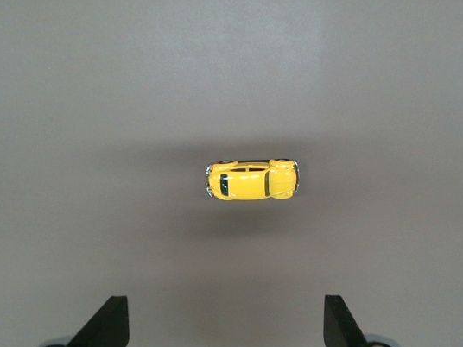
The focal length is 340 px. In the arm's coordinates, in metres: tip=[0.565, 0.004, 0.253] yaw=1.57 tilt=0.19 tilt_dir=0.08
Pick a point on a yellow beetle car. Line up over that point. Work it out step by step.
Yellow beetle car: pixel (251, 179)
Going straight down, the gripper lands at: (235, 175)
Offset right in the image ≈ 0.019 m
Offset up in the image ≈ -0.004 m
Image right, in the arm's axes = (cos(yaw), sin(yaw)) = (cos(1.57), sin(1.57)) = (0.001, 1.000)
Image up, in the arm's axes = (-sin(yaw), cos(yaw)) = (-1.000, 0.001)
Move = offset right · image right + offset up · image up = 0.019 · (0.001, 1.000) + (-0.004) · (-1.000, 0.001) = (0.004, 0.019) m
New position = tip + move = (0.565, 0.004) + (0.004, 0.019) = (0.569, 0.023) m
Length of the move = √(0.004² + 0.019²) = 0.019 m
Lined up before moving (within 0.02 m)? 0.019 < 0.02, so yes
